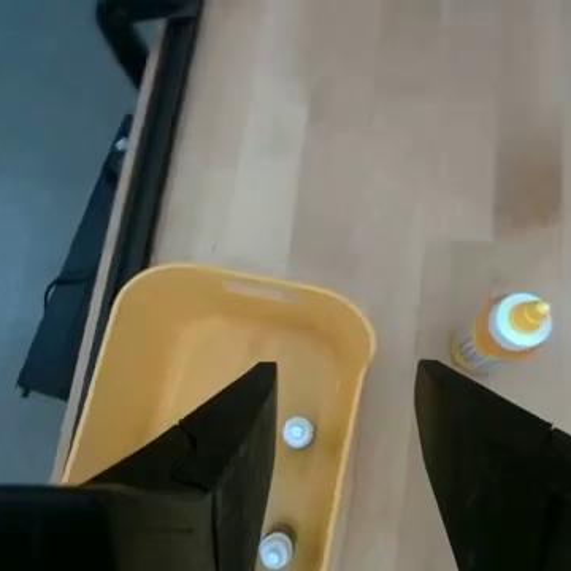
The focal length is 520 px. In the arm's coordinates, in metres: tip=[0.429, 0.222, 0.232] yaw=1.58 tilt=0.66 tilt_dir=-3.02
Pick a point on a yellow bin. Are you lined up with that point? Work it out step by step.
Yellow bin: at (205, 319)
Where the gripper would land, going straight down: (352, 423)
Offset right in the picture ≈ -0.096 m
Offset up in the picture ≈ 0.070 m
Picture right, in the arm's axes = (cos(yaw), sin(yaw)) = (cos(1.58), sin(1.58)) = (-0.009, 1.000)
Picture up, in the arm's axes = (-sin(yaw), cos(yaw)) = (-1.000, -0.009)
Move = offset right · picture right + offset up · picture up = -0.096 · (-0.009, 1.000) + 0.070 · (-1.000, -0.009) = (-0.069, -0.097) m
Goal = tip + move = (0.429, 0.222) + (-0.069, -0.097) = (0.360, 0.125) m
Length of the move = √((-0.069)² + (-0.097)²) = 0.119 m
Lined up (within 0.02 m)? 0.119 ≥ 0.02, so no
